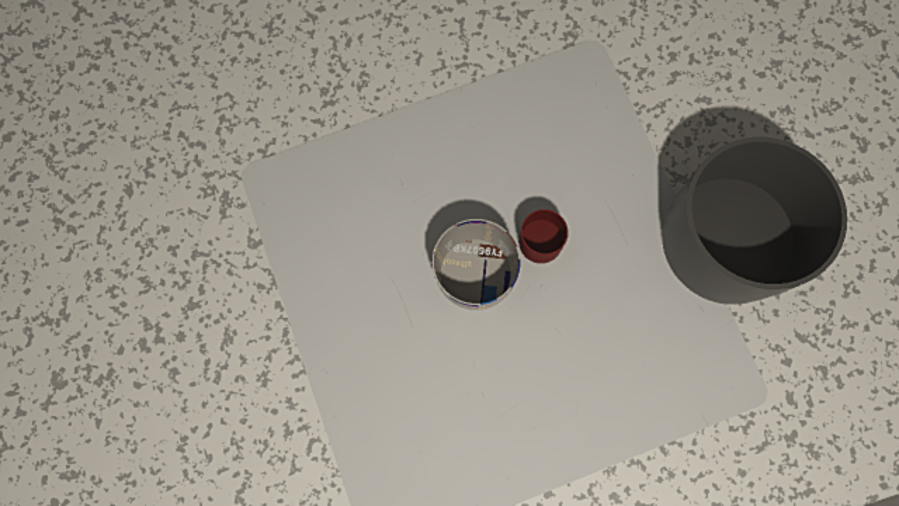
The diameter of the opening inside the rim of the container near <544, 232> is 1.4 in.
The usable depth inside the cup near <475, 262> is 1.7 in.
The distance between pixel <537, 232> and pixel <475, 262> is 2.2 in.
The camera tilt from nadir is 13 deg.
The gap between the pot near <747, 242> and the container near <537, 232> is 3.1 in.
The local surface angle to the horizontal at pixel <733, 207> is 0 deg.
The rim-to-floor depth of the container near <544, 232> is 1.0 in.
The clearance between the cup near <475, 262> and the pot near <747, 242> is 4.6 in.
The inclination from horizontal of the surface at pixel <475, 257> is 0 deg.
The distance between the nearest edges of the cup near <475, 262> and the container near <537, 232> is 0.3 in.
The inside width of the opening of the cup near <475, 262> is 2.5 in.
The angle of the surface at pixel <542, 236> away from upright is 90 deg.
